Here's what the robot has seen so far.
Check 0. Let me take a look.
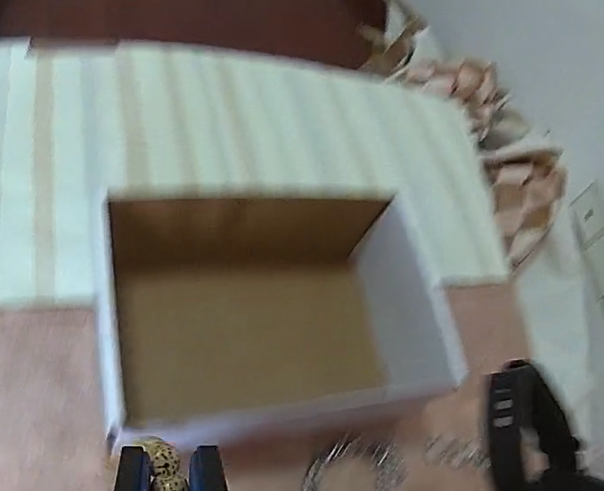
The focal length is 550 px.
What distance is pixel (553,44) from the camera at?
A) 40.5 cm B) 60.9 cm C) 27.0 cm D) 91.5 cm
D
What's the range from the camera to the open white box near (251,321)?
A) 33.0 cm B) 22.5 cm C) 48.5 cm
A
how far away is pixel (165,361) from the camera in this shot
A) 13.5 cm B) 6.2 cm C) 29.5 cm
C
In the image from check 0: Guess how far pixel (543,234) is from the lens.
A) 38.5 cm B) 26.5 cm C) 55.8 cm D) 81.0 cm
D
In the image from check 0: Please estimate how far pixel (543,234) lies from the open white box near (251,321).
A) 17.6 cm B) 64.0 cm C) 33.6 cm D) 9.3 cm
B
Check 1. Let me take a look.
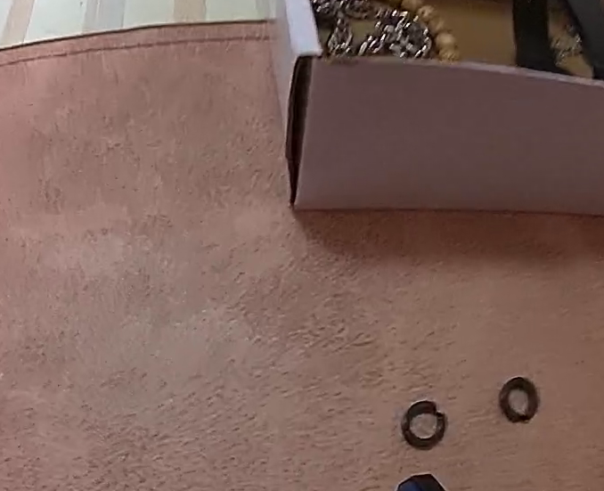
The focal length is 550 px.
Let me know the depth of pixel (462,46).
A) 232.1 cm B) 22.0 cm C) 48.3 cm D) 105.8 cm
B
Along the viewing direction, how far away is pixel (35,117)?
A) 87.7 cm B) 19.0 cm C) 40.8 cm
B
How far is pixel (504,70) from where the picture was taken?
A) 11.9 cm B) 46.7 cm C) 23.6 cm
A
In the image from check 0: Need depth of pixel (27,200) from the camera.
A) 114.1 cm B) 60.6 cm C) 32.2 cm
C
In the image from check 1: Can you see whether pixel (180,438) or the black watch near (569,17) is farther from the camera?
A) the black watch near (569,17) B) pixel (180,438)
A
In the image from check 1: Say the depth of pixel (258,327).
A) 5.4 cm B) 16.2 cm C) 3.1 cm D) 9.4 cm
B
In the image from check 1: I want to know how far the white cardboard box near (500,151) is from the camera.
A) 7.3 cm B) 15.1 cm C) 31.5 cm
B
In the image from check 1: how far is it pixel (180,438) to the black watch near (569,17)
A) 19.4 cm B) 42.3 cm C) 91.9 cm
A
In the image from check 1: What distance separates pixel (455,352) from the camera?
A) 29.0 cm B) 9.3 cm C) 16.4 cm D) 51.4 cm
C
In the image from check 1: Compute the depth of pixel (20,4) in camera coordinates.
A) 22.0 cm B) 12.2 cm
A
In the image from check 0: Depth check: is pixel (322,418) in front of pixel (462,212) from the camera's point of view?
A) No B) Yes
B
